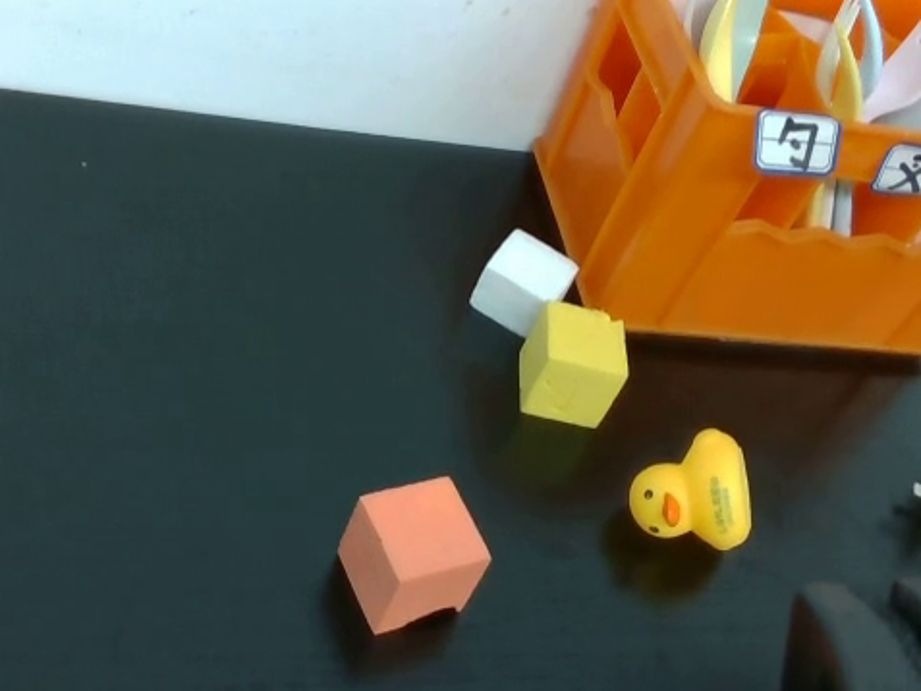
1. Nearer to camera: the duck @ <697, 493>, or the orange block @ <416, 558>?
orange block
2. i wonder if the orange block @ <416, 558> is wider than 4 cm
yes
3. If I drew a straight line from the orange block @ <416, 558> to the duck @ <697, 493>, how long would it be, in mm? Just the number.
139
